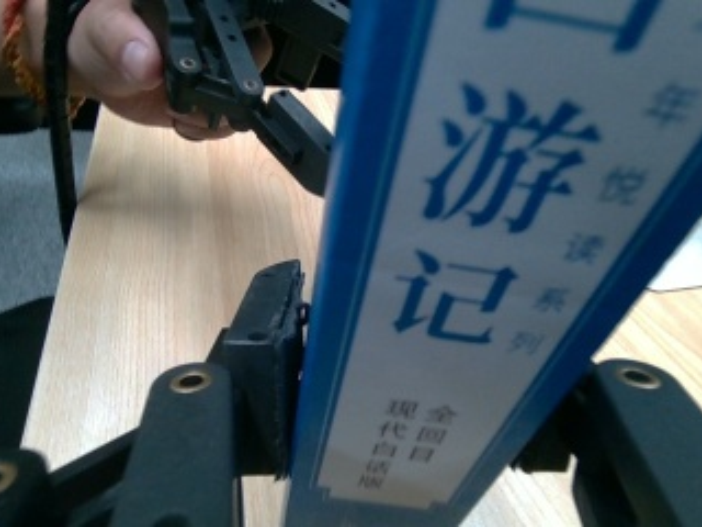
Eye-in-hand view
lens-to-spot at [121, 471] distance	6.3 centimetres
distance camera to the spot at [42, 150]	155.5 centimetres
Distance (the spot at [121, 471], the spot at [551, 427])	6.7 centimetres
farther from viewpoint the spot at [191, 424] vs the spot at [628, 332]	the spot at [628, 332]
